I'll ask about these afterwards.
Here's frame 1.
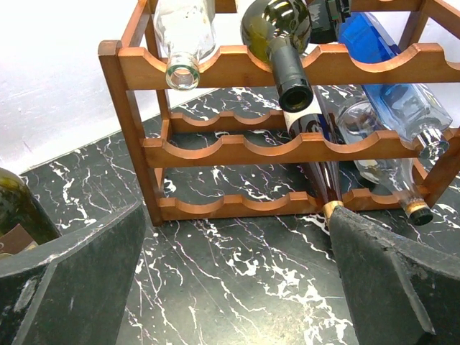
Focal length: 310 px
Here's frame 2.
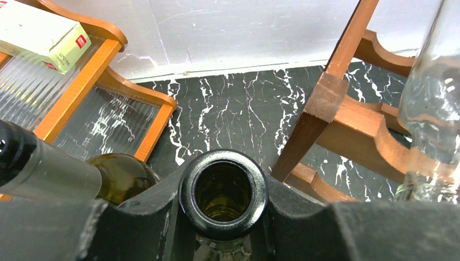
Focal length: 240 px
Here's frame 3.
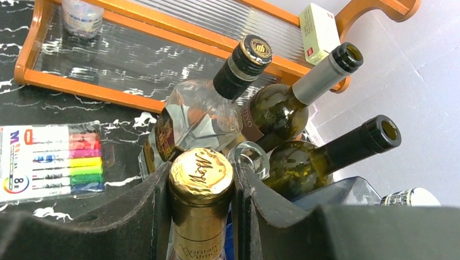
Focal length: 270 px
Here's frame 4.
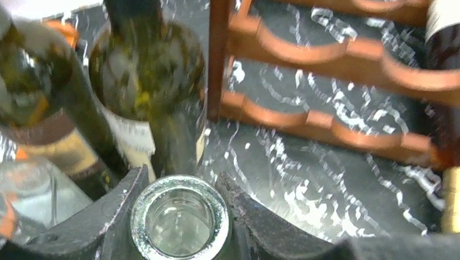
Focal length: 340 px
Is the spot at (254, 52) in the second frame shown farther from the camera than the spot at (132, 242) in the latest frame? yes
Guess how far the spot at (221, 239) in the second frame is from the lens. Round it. 8 cm
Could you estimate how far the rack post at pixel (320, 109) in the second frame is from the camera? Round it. 12 cm
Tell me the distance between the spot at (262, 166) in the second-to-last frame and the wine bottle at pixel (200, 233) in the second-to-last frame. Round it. 8 cm
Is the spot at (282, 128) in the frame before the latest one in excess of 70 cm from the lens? no
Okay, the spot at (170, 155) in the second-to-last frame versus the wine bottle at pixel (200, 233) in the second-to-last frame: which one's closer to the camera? the wine bottle at pixel (200, 233) in the second-to-last frame
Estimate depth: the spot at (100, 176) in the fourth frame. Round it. 31 cm
